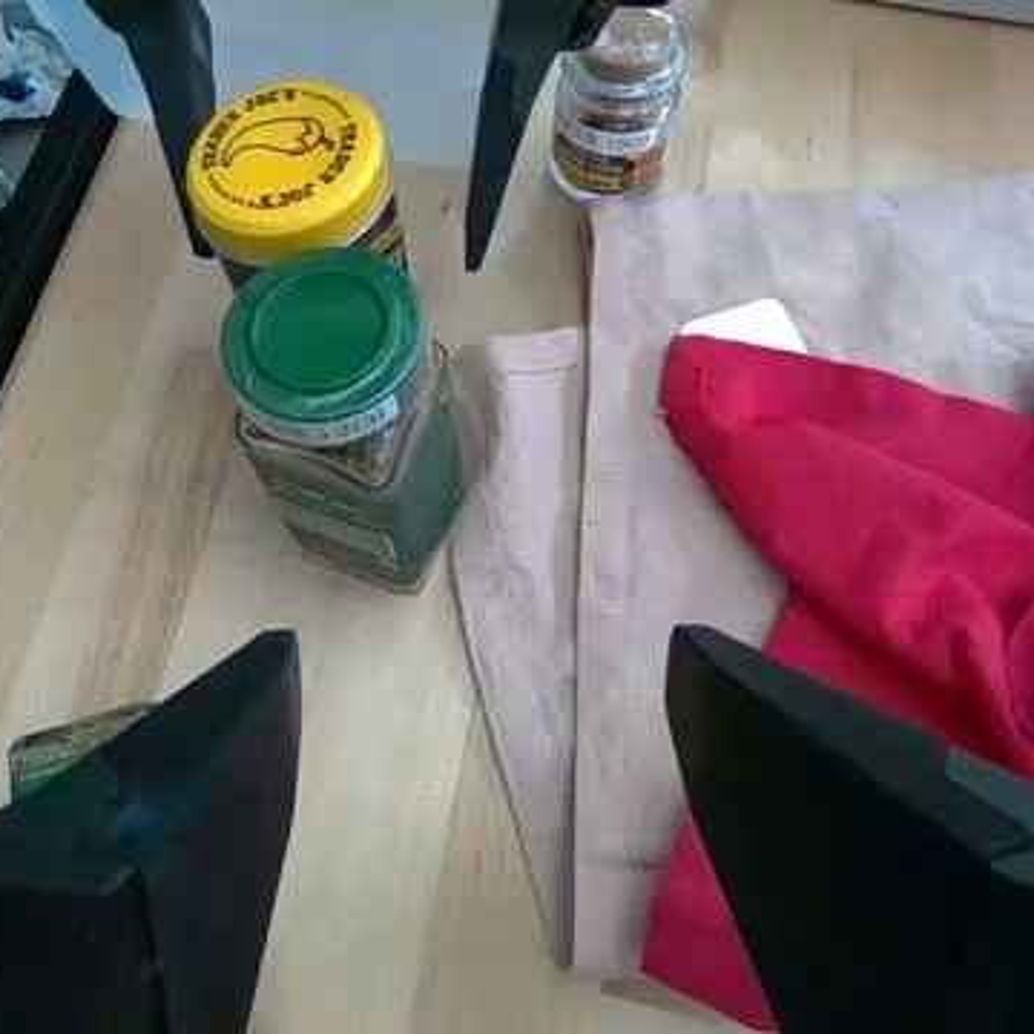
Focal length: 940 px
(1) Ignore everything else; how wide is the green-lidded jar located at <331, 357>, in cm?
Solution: About 5.1 centimeters
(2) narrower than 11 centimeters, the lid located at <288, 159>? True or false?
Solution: True
